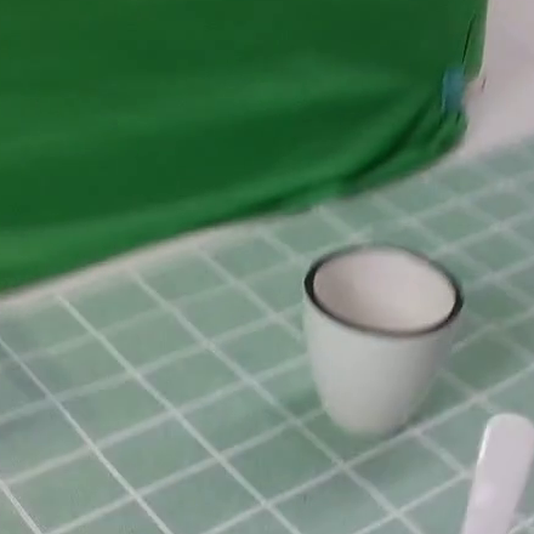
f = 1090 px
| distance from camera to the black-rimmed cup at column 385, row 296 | 55.5 cm. |
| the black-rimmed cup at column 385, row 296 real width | 7.0 cm. |
